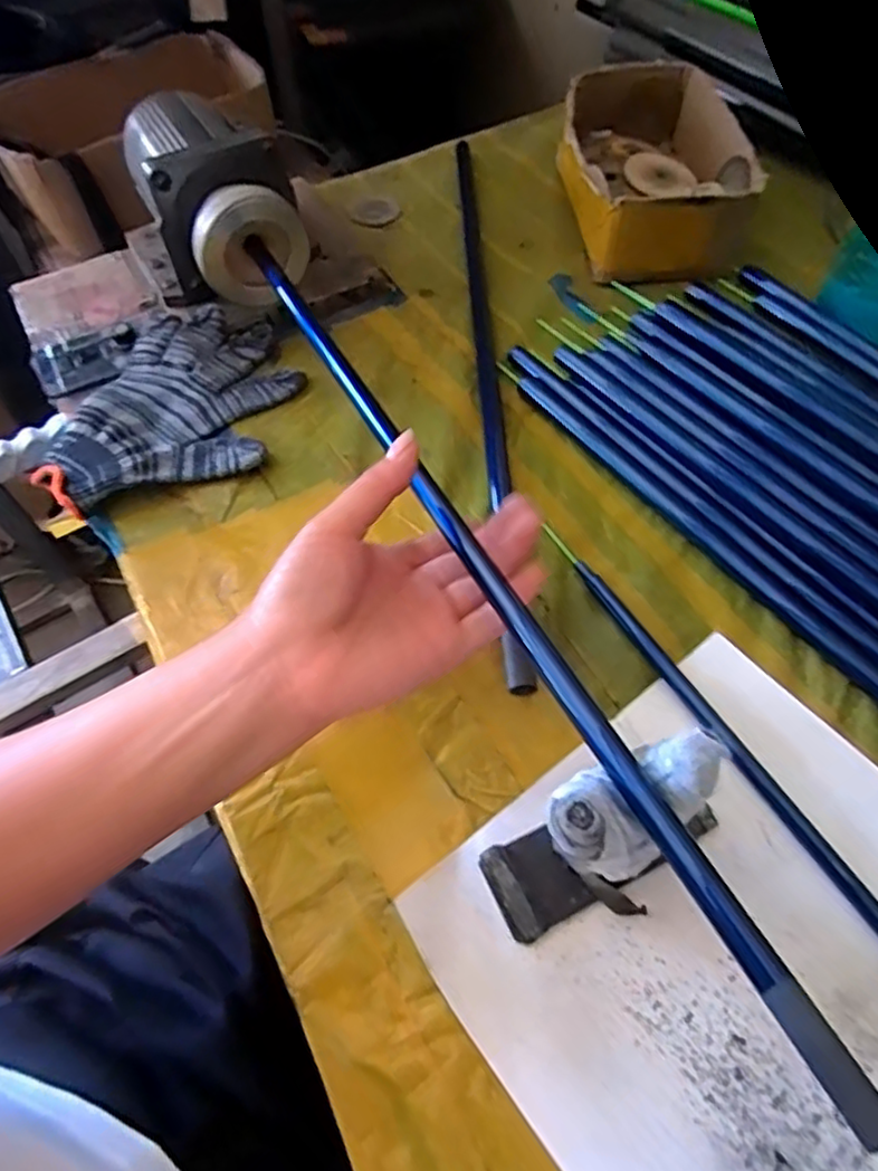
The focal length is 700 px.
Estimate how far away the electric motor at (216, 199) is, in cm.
51.6
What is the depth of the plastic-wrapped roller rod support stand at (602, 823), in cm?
28.3
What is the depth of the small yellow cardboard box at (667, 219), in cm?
56.7
